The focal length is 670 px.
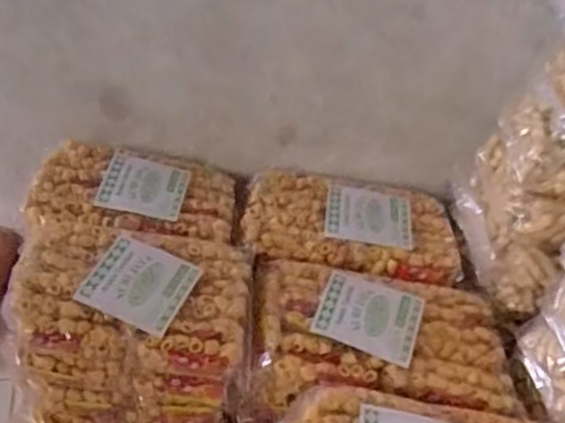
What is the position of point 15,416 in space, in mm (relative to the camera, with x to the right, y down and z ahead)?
(-328, 253, 776)

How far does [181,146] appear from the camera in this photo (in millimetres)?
894

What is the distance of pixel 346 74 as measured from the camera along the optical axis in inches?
33.50

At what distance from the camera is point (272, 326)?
69.0 centimetres

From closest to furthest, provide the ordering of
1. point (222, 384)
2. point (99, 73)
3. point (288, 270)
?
point (222, 384) < point (288, 270) < point (99, 73)

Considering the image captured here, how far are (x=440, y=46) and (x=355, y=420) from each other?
45.2 cm

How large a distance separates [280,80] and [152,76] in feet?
0.523

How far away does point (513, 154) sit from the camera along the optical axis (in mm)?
732

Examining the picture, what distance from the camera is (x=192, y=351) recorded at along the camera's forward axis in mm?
644

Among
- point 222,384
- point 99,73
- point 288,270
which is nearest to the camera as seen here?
point 222,384

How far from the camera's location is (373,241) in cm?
80.8

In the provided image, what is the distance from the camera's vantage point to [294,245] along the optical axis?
31.43 inches

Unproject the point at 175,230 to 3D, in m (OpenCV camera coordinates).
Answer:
(-0.125, 0.022, 0.770)

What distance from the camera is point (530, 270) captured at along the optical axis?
0.763 meters

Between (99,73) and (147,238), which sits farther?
(99,73)

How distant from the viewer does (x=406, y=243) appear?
31.87 inches

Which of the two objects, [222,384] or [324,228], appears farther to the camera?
[324,228]

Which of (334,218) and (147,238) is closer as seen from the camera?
(147,238)

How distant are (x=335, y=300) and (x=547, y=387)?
21.7 centimetres

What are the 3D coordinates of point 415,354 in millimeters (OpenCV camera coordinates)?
(133, 147, 701)

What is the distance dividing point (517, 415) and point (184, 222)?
0.402m

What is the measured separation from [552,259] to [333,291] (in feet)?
0.751

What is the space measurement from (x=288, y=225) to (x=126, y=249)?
0.204 m
